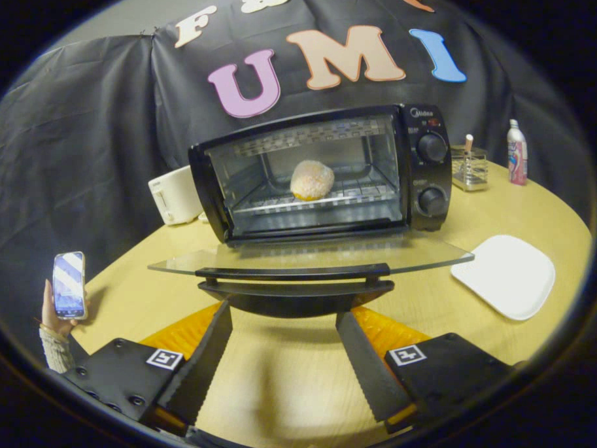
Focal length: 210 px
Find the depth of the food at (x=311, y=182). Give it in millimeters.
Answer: Roughly 280 millimeters.
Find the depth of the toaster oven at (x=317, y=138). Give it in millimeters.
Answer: Roughly 268 millimeters.
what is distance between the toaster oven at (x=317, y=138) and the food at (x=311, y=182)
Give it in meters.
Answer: That's roughly 0.07 meters.
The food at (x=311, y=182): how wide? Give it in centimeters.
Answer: 6 centimeters or so.
